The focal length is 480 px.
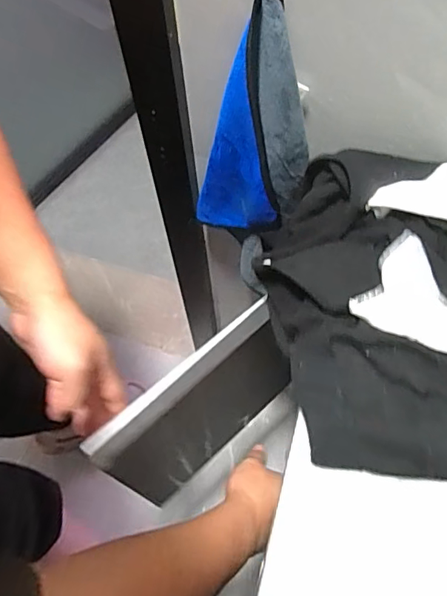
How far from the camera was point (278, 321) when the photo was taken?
0.43 meters

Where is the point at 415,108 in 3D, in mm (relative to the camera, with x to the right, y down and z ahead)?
(168, -166, 377)

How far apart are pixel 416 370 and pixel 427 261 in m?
0.08

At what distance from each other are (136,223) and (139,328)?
1.065 ft

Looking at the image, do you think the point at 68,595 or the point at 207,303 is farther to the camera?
the point at 207,303

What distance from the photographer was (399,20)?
30.9cm

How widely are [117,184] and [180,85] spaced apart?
1067mm

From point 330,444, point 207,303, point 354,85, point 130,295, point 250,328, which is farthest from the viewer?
point 130,295

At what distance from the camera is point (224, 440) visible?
2.721 feet

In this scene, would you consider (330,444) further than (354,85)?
No

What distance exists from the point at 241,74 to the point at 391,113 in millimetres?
138

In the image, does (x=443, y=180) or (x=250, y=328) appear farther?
(x=250, y=328)

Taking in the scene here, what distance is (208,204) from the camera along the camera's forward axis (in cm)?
54.4

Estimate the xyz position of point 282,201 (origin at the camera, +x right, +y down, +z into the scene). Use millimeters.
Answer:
(64, -109, 498)

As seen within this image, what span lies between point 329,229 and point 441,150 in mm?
131

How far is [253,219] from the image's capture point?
20.71 inches

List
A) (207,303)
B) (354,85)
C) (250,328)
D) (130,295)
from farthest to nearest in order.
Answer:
(130,295) → (207,303) → (250,328) → (354,85)

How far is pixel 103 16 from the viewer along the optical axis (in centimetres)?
200.3

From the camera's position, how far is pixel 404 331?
0.36 metres

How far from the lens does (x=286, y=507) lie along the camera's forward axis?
0.35 meters

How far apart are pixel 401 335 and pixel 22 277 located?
0.958 feet

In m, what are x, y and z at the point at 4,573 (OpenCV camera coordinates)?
(-0.119, 0.142, 0.318)

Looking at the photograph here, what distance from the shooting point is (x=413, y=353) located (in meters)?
0.36
